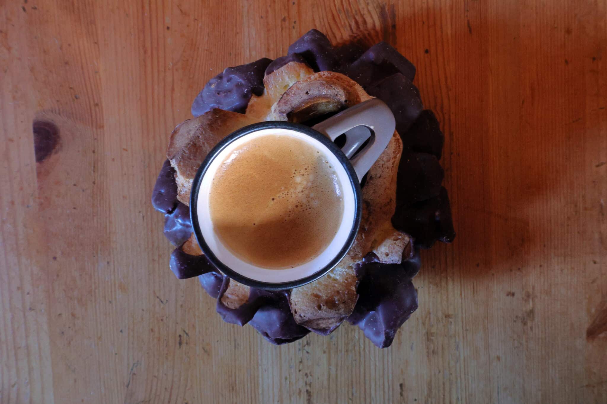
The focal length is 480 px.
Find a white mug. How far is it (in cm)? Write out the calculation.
Location: (345, 169)
Opposite edges: (212, 262), (390, 111)
Apparent size = sqrt((390 - 212)^2 + (262 - 111)^2) = 233 px
Physical size: about 9.5 cm
Distance = focal length * physical size / apparent size = 480 * 9.5 / 233 = 19.6 cm
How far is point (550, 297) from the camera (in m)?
0.283
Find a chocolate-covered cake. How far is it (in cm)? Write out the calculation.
Location: (385, 187)
Opposite edges: (292, 44), (373, 342)
Apparent size = sqrt((373 - 292)^2 + (342 - 44)^2) = 309 px
Physical size: about 14.6 cm
Distance = focal length * physical size / apparent size = 480 * 14.6 / 309 = 22.7 cm
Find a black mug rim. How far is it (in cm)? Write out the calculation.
Location: (245, 133)
Opposite edges: (200, 248), (348, 159)
Apparent size = sqrt((348 - 200)^2 + (248 - 159)^2) = 173 px
Physical size: about 6.9 cm
Distance = focal length * physical size / apparent size = 480 * 6.9 / 173 = 19.1 cm
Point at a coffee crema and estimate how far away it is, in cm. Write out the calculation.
Location: (275, 202)
Opposite edges: (247, 141), (305, 263)
Apparent size = sqrt((305 - 247)^2 + (263 - 141)^2) = 135 px
Physical size: about 5.9 cm
Distance = focal length * physical size / apparent size = 480 * 5.9 / 135 = 21.0 cm
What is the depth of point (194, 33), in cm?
28.7
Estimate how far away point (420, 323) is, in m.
0.288
